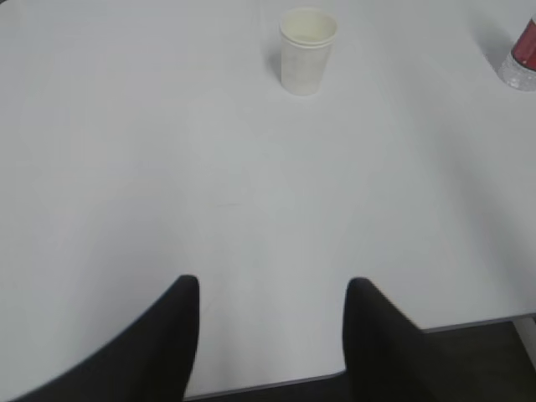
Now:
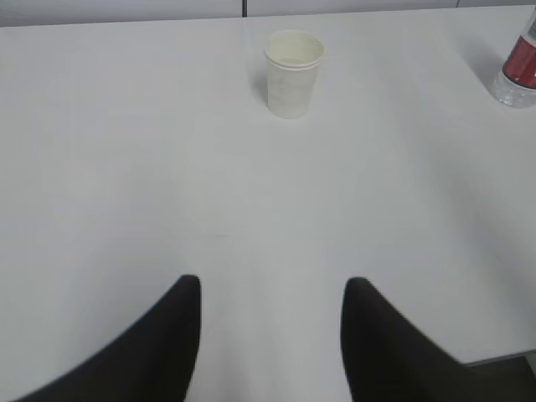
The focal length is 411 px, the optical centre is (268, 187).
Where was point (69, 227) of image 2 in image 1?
[94, 191]
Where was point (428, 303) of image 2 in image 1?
[425, 271]
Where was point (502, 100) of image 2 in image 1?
[509, 83]
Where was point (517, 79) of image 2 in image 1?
[524, 63]
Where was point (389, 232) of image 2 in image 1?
[392, 206]
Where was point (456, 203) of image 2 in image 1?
[457, 181]
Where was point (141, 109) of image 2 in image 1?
[160, 81]
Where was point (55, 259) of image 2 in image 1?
[82, 220]
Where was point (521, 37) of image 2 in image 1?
[531, 20]
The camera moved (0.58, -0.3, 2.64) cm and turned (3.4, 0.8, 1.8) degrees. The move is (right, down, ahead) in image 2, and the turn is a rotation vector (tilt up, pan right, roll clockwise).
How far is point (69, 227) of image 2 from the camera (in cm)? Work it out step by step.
Match in image 1: (94, 191)
Lens distortion: small
Without the rotation = (94, 191) rotated by (-3.4, -0.8, -1.8) degrees = (87, 221)
Disparity in x = 87 - 69 = 18 px
Pixels from centre = 87 - 268 = -181 px
Depth = (focal length * move right - pixels from centre * move ahead) / disparity = (411 * 0.58 - (-181) * 2.64) / 18 = (238.38 - (-477.84)) / 18 = 716.22 / 18 = 39.8 cm
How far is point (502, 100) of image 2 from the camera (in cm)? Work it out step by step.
Match in image 1: (509, 83)
Lens distortion: small
Without the rotation = (509, 83) rotated by (-3.4, -0.8, -1.8) degrees = (495, 102)
Disparity in x = 495 - 502 = -7 px, too small to triangulate
Depth ≈ 54.7 cm
